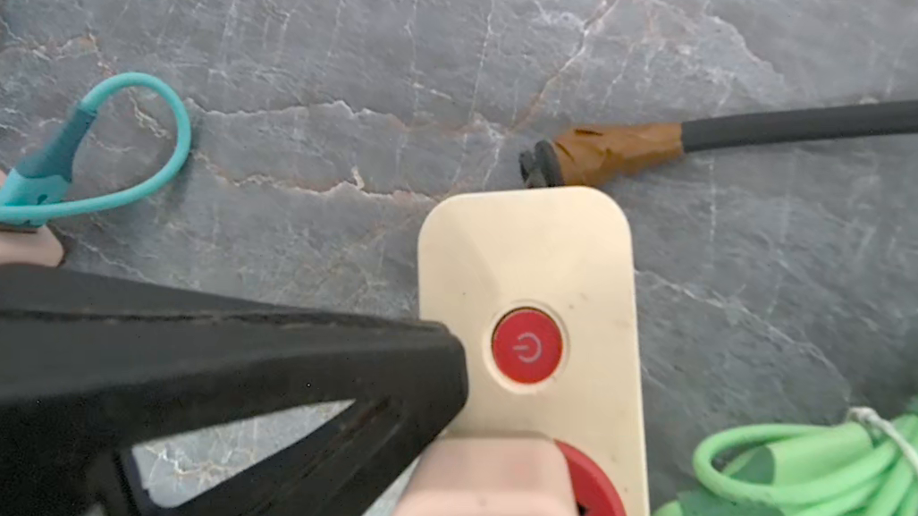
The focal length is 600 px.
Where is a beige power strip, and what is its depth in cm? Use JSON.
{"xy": [521, 256], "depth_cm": 12.7}
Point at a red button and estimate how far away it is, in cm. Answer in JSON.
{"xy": [527, 345], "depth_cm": 12.5}
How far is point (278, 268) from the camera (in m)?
0.170
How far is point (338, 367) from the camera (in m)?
0.098
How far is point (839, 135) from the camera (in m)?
0.145
